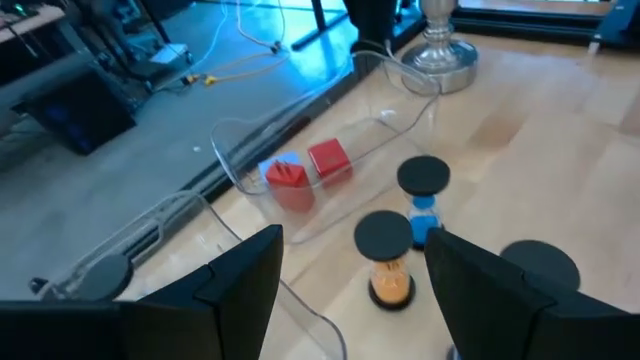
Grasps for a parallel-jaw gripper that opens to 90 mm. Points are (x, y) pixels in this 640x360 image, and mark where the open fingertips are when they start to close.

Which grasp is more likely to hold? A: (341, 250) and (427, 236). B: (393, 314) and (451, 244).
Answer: A

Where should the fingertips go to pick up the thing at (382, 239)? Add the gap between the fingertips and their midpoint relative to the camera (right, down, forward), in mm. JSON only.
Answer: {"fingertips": [[346, 257], [426, 248]], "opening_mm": 68, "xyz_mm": [54, 60, 278]}

